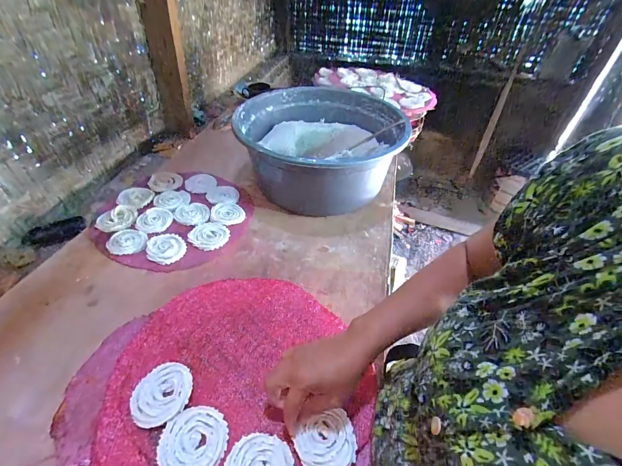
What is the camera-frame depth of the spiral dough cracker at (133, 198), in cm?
74.0
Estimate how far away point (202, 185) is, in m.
0.80
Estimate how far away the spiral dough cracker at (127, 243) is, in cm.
62.6
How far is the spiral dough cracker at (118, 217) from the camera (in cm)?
67.3
